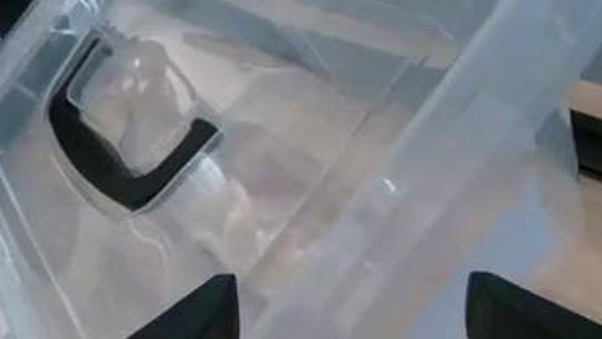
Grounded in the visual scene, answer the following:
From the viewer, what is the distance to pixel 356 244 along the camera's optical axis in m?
0.132

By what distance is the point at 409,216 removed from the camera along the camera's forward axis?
0.442 ft

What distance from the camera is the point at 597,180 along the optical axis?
0.245m

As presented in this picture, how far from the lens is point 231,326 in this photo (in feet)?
0.304

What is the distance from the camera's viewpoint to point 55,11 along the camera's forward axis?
1.005 feet

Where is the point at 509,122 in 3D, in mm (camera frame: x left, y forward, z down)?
(-52, 139, -12)

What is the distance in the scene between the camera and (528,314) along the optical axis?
0.082m

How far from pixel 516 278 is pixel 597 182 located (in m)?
0.057

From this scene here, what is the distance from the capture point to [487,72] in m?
0.134

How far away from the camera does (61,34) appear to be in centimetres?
31.6

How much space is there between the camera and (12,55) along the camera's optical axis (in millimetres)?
294

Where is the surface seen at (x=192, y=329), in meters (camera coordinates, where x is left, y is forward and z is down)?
(0.015, 0.076, 0.022)

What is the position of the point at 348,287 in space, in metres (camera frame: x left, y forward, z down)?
(-0.011, 0.132, 0.029)
